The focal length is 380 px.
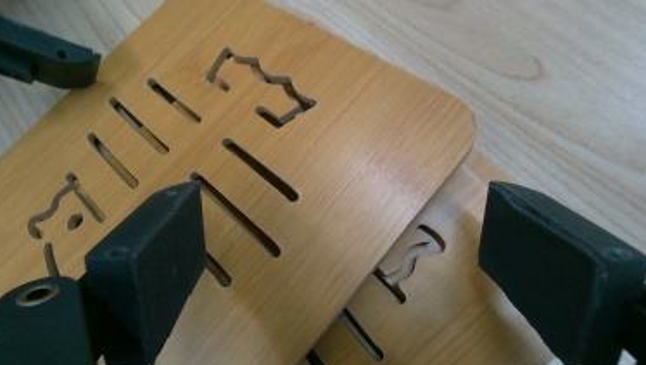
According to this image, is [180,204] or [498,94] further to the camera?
[498,94]

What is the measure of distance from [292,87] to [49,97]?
0.12 m

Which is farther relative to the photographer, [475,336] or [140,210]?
[475,336]

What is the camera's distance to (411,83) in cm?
10.5

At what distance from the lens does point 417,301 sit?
110 mm

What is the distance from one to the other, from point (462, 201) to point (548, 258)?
0.05 metres

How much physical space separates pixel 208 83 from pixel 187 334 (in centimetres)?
8.0

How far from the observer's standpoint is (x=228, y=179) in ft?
0.35

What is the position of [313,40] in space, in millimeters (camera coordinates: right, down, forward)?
(-3, -46, 122)

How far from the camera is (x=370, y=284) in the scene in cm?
11.2

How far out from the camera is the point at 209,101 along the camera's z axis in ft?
0.40

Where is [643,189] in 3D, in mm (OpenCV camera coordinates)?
(99, 2, 118)

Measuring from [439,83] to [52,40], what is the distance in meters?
0.14

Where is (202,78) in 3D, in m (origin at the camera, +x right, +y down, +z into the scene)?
(-0.042, -0.036, 0.130)

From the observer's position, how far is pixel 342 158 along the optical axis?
10.2cm

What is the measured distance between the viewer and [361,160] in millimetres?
101

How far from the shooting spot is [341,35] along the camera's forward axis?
147mm

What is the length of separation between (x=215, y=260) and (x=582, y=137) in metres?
0.12

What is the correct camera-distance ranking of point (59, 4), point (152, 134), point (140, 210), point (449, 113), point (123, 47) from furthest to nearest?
1. point (59, 4)
2. point (123, 47)
3. point (152, 134)
4. point (449, 113)
5. point (140, 210)

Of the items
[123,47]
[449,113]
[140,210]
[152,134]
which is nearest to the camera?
[140,210]

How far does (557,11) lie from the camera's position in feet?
0.46
